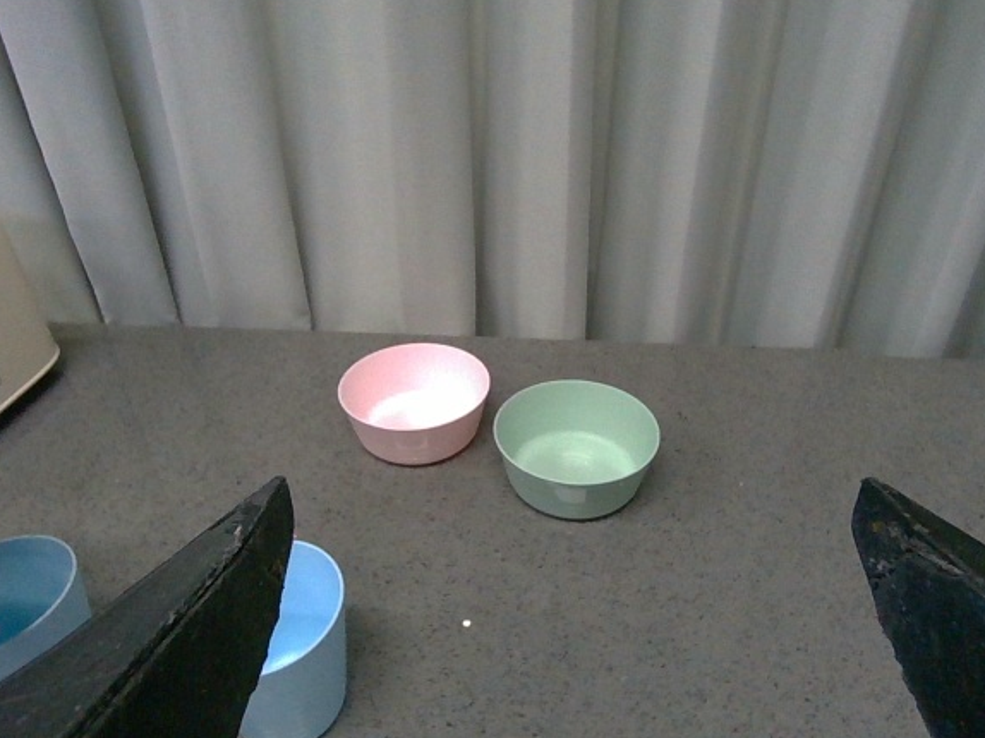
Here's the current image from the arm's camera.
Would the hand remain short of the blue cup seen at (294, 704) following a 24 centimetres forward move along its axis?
Nope
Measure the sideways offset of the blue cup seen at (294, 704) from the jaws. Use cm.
It's 10.5 centimetres left.
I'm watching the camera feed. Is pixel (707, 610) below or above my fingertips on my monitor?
Pixel (707, 610) appears below the fingertips in the image.
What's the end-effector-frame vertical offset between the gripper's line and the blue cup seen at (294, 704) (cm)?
23.2 centimetres down in the tool frame.
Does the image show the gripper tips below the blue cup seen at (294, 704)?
Nope.
